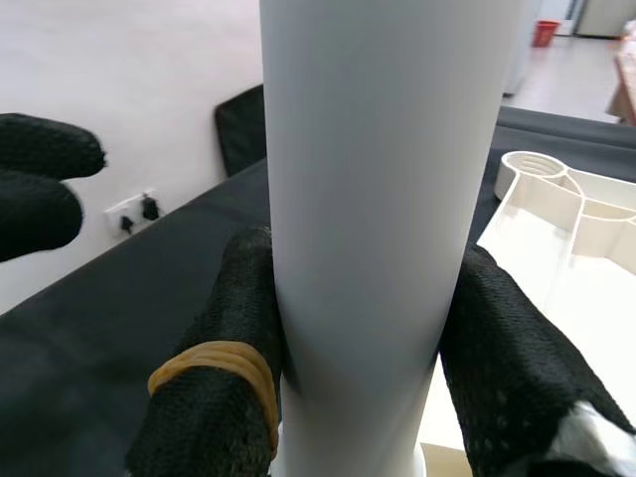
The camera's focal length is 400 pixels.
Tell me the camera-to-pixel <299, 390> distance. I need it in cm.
8.0 centimetres

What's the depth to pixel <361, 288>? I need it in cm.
6.3 centimetres

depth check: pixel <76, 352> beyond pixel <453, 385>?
yes

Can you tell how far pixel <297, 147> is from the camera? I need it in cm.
5.8 centimetres

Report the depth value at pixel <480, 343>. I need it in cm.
6.6 centimetres

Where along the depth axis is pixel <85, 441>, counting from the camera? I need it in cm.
19.1 centimetres

